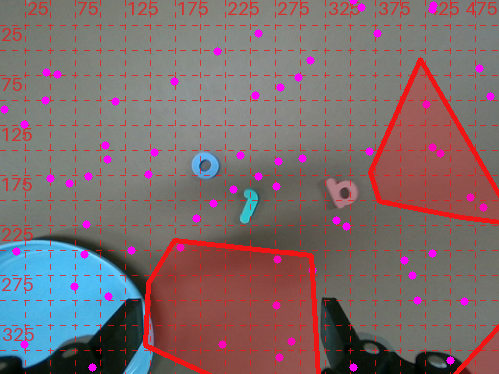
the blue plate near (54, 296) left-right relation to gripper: left
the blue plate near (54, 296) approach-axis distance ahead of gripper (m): 0.129
